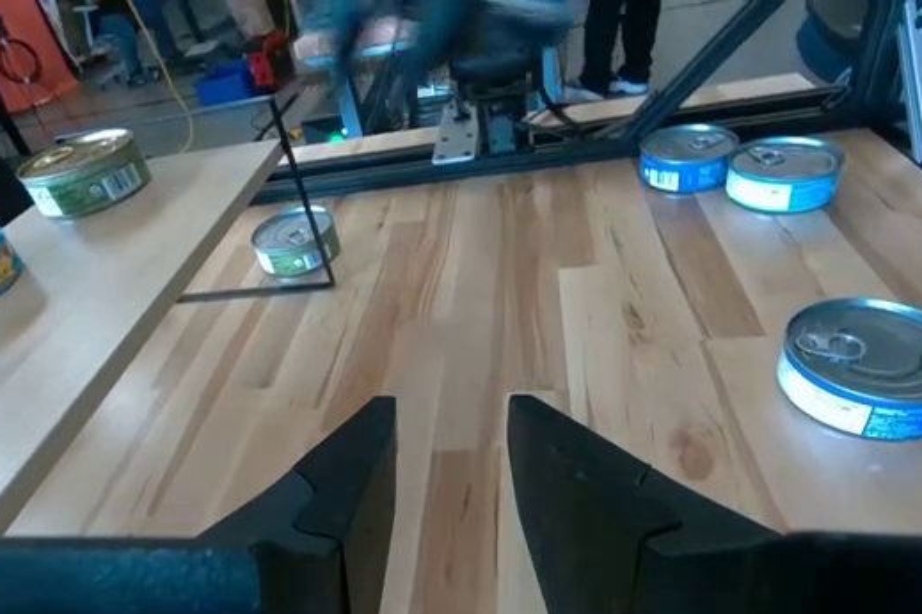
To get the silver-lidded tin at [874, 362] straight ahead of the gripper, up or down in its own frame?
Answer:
You'd move down.
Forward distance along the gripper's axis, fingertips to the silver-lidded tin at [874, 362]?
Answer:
Something like 0.190 metres.
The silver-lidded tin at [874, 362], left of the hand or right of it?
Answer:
From what I can see, right.
